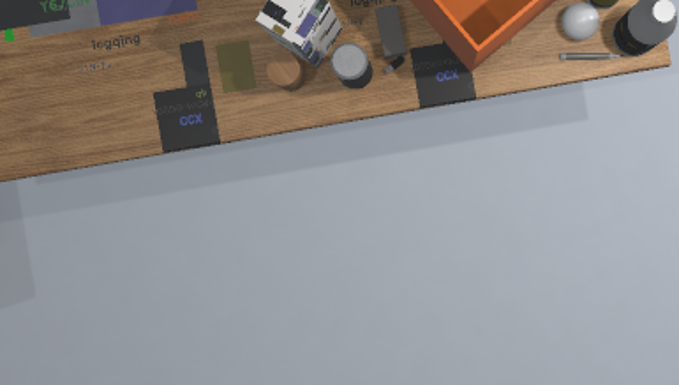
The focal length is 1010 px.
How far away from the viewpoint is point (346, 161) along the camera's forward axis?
241.2cm

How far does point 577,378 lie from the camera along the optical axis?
7.741 ft

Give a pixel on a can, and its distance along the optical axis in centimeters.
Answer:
(351, 66), 141.7 centimeters

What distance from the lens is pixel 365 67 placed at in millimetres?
1419

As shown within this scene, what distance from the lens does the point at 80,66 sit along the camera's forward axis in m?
1.59

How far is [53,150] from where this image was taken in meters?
1.59

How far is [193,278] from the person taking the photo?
2443mm
